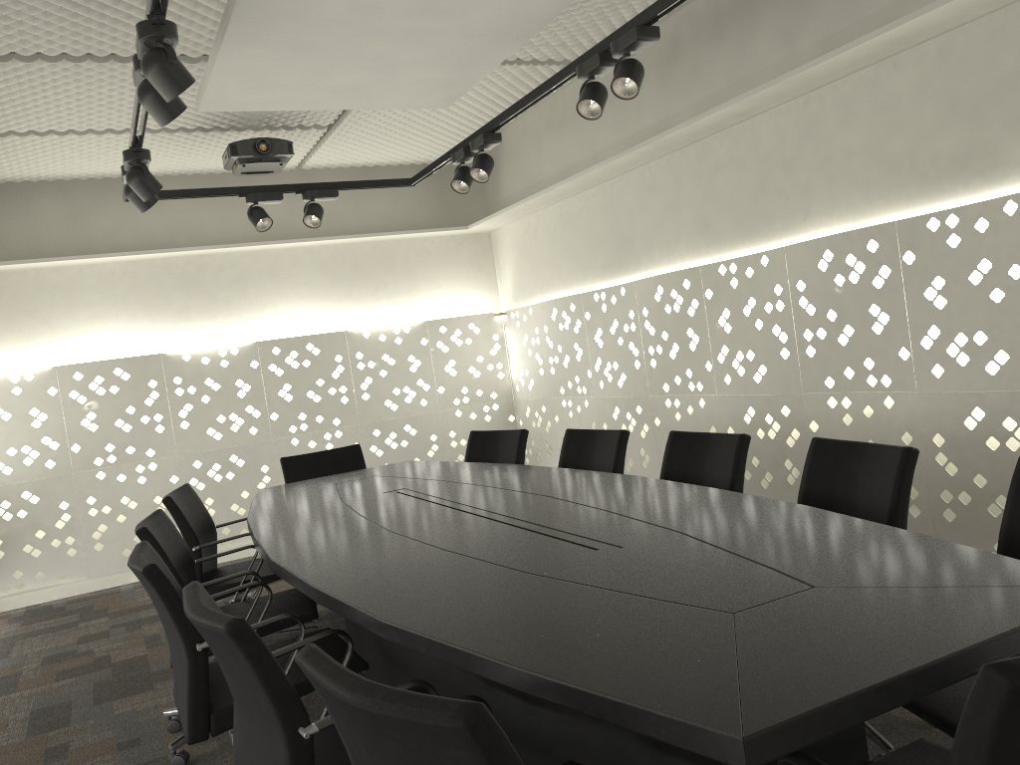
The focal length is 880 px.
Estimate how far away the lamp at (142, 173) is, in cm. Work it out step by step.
Edges: (133, 132), (156, 200)
Physical size ≈ 26.9 cm
Size in the image = √((156 - 133)² + (200 - 132)²) = 72 px
Depth = focal length × physical size / size in the image = 880 × 26.9 / 72 = 328.8 cm
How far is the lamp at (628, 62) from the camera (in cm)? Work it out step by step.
Edges: (647, 24), (619, 98)
Physical size ≈ 25.0 cm
Size in the image = √((647 - 619)² + (98 - 24)²) = 79 px
Depth = focal length × physical size / size in the image = 880 × 25.0 / 79 = 278.5 cm
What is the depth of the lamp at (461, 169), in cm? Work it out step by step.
Edges: (468, 144), (460, 193)
Physical size ≈ 23.1 cm
Size in the image = √((468 - 460)² + (193 - 144)²) = 50 px
Depth = focal length × physical size / size in the image = 880 × 23.1 / 50 = 406.6 cm
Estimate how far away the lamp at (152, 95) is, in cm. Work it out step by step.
Edges: (132, 57), (183, 112)
Physical size ≈ 20.6 cm
Size in the image = √((183 - 132)² + (112 - 57)²) = 75 px
Depth = focal length × physical size / size in the image = 880 × 20.6 / 75 = 241.7 cm
